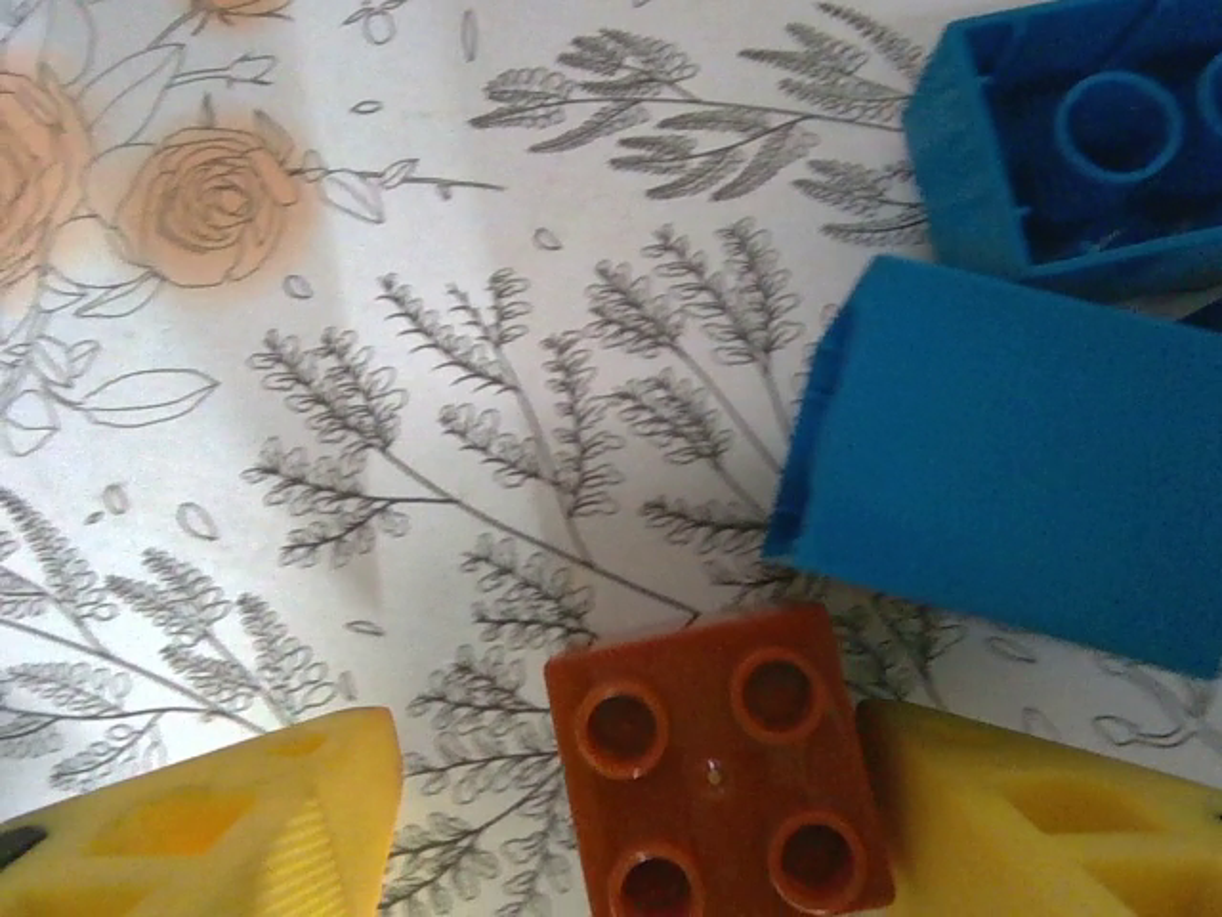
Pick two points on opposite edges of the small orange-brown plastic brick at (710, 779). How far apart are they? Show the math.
Actual size ≈ 3.1 cm
Opposite edges: (571, 808), (859, 750)
Size in the image = sqrt((859 - 571)^2 + (808 - 750)^2) = 294 px
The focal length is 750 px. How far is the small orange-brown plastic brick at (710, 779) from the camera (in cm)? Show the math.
Distance = focal length * actual size / size in the image = 750 * 3.1 / 294 = 7.9 cm
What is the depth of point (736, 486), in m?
0.101
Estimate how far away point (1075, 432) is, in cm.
6.8
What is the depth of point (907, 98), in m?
0.107
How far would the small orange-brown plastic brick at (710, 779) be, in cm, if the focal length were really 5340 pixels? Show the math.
Distance = focal length * actual size / size in the image = 5340 * 3.1 / 294 = 56.3 cm
